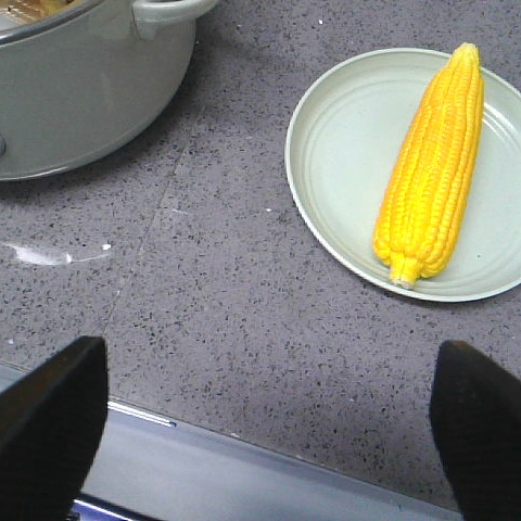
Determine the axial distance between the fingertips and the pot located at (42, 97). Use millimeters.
187 millimeters forward.
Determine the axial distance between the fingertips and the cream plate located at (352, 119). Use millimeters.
301 millimeters forward.
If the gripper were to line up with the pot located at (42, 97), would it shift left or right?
Left!
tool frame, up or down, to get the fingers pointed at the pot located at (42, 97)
Up.
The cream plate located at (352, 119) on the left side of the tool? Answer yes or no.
No.
